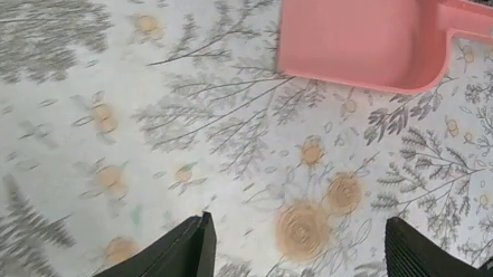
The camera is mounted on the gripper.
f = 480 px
> Annotating this image, I draw a line starting at the pink dustpan and ending at the gripper. Does it head left or right?
left
> Swinging the camera right or left: which one points it more at the pink dustpan?
right
